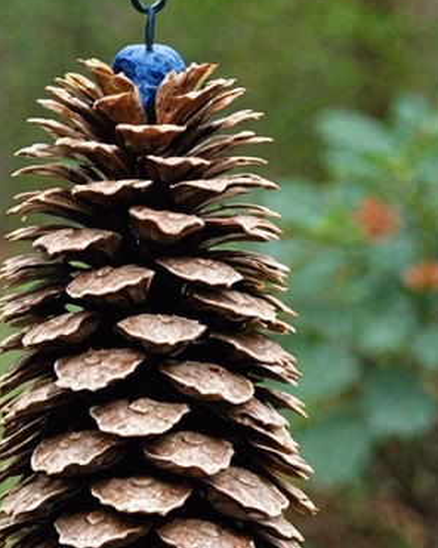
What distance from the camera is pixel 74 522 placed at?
208 centimetres

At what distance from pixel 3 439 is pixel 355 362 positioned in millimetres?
6499

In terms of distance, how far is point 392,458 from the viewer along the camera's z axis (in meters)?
9.42

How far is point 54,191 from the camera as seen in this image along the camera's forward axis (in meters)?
2.17

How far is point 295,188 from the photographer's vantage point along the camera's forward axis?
9.16 metres

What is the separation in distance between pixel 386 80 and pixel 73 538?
14209 millimetres

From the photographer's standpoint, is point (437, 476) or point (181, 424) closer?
point (181, 424)

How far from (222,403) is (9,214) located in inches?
14.3

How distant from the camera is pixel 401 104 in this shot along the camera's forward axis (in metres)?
9.33

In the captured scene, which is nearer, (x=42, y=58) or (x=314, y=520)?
(x=314, y=520)

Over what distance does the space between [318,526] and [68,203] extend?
25.2 ft

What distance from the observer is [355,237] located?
8.69 meters

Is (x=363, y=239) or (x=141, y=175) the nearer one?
(x=141, y=175)

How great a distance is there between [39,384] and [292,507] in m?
0.38

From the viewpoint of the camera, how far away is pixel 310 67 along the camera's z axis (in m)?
16.2

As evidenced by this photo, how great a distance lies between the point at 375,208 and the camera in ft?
28.0

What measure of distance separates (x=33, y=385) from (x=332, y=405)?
23.5ft

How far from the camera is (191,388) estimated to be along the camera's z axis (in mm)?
2086

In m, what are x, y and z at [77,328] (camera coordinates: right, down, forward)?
(-0.17, 0.07, 2.12)

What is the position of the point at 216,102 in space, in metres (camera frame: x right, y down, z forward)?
(0.00, -0.22, 2.21)

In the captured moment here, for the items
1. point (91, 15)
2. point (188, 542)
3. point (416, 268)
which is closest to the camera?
point (188, 542)

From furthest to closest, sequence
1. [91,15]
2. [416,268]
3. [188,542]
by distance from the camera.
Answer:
[91,15] > [416,268] > [188,542]

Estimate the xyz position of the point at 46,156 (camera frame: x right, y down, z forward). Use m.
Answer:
(-0.22, -0.15, 2.15)
